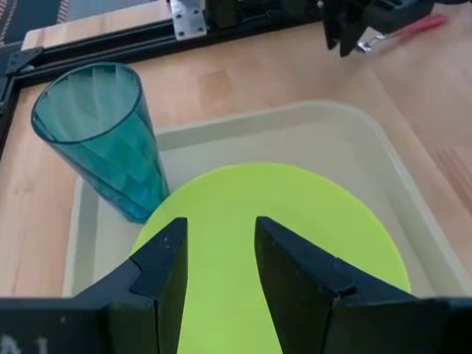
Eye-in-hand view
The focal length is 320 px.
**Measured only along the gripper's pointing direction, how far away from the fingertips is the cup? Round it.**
Approx. 20 cm

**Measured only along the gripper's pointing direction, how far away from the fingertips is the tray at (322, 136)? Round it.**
Approx. 28 cm

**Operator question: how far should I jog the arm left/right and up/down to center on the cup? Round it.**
Left: 11 cm; up: 1 cm

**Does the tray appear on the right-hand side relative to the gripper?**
Yes

